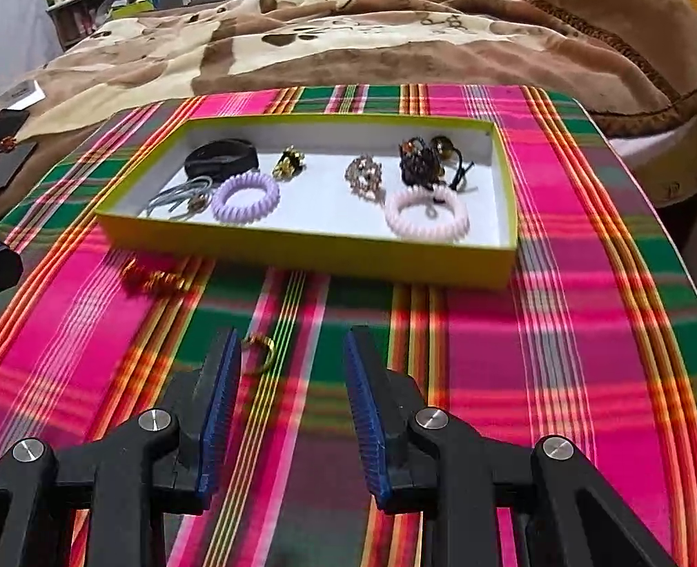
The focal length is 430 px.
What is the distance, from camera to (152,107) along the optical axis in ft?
1.584

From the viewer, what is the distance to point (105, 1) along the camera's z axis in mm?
1797

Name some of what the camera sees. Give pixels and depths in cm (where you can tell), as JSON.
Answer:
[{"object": "bench", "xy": [603, 322], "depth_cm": 21.3}, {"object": "beaded bracelet", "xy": [365, 177]}, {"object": "bed", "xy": [361, 45], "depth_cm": 72.9}, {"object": "black band", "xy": [221, 156]}, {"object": "pink coil tie", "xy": [427, 215]}, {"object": "lilac coil tie", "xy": [246, 196]}]

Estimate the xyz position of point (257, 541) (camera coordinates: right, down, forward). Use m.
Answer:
(-0.033, 0.109, 0.150)

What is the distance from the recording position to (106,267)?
0.270 metres

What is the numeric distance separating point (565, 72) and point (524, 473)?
0.744 metres

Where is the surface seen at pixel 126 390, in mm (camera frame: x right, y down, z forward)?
(-117, 61, 202)

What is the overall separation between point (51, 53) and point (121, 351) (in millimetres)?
2547

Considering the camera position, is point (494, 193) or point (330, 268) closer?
point (330, 268)

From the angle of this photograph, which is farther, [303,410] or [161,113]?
[161,113]

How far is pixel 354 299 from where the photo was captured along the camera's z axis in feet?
0.791

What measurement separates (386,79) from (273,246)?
50.7cm

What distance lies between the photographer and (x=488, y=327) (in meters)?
0.220

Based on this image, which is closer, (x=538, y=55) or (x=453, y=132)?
(x=453, y=132)

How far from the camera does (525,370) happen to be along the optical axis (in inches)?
7.86

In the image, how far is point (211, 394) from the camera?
0.293ft

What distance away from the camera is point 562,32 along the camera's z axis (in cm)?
75.1

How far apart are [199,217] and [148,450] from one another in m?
0.256
